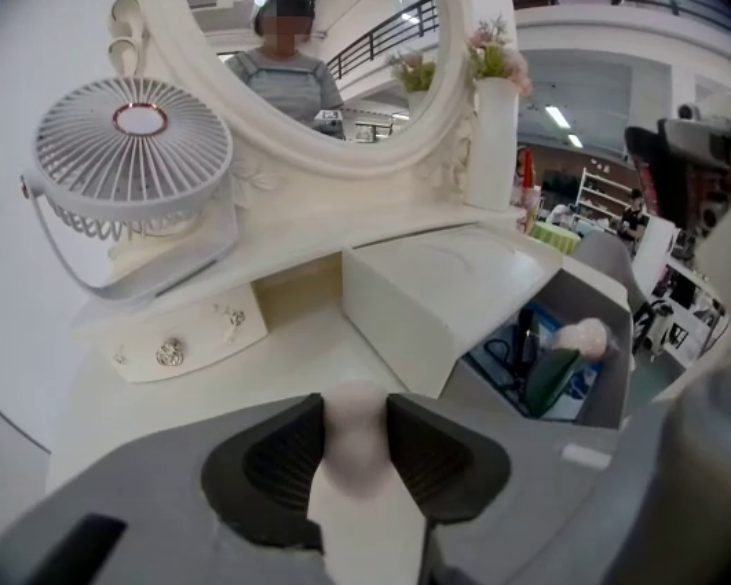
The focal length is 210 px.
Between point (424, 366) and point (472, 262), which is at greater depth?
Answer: point (472, 262)
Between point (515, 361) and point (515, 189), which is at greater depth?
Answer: point (515, 189)
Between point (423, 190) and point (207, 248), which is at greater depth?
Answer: point (423, 190)
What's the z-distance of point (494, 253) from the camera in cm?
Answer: 22.6 cm
